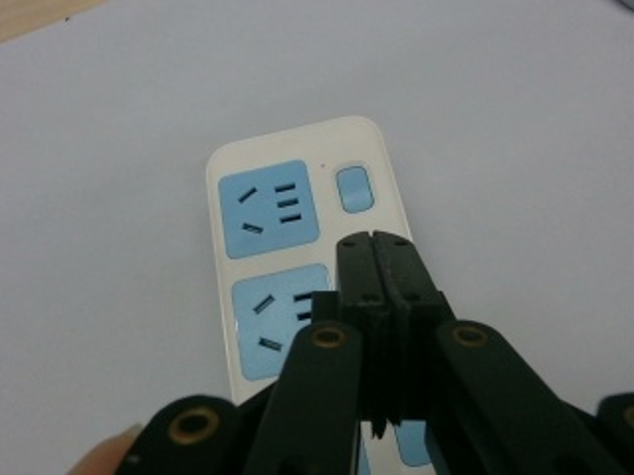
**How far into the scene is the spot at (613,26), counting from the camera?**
Looks like 204mm.

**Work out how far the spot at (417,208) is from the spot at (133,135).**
That's roughly 142mm.

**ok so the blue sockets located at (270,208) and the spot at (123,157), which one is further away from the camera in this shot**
Probably the spot at (123,157).

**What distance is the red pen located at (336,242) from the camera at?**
I can't see the red pen here.

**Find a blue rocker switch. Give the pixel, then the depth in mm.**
(355,187), 160mm

